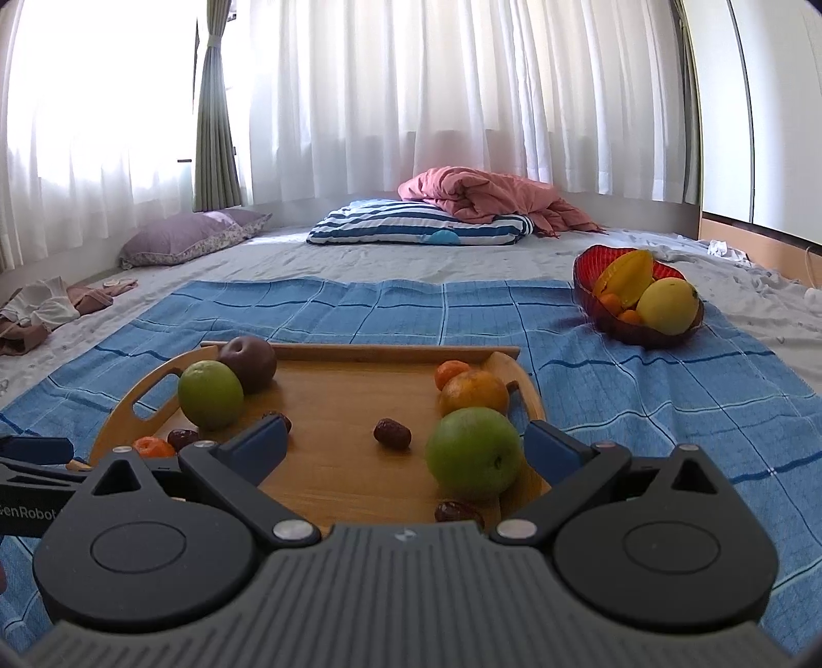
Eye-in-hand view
Does moving the green apple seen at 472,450 to where the blue checked cloth seen at 723,393 is mean moving it farther from the camera or closer to the camera? Answer in JSON. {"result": "farther"}
Can you confirm whether the green apple is narrower than 10 cm? Answer in JSON. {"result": true}
If the large orange seen at 472,388 stays put, which way does the wooden tray seen at 335,474 go to reach it, right or left? Answer in JSON. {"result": "right"}
Moving the blue checked cloth seen at 723,393 horizontally to reach the large orange seen at 472,388: right or left? Answer in JSON. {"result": "left"}
Express, in the camera's frame, the shift needed to bring the wooden tray seen at 335,474 to the location of the green apple seen at 472,450: left/right, up/down, forward/back. Give it in cm. Positive means right and down and forward. Answer in JSON. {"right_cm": 8.9, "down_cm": -3.6, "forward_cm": -5.1}
